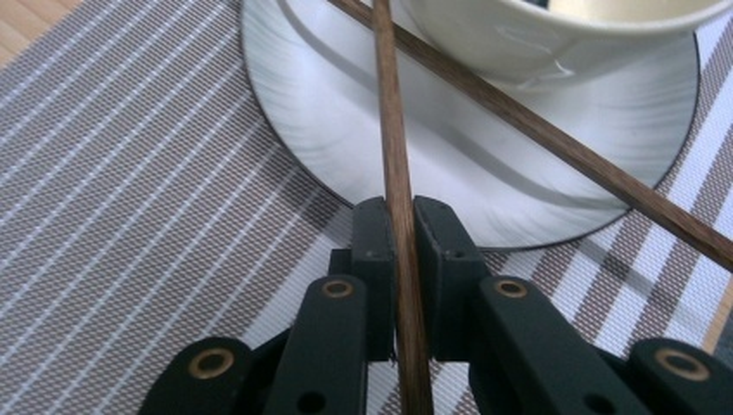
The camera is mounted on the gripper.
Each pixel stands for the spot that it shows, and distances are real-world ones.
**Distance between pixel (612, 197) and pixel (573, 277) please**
Around 0.037 metres, point to point.

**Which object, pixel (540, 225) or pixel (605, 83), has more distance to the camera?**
That's pixel (605, 83).

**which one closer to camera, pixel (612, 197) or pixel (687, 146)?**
Pixel (612, 197) sits closer.

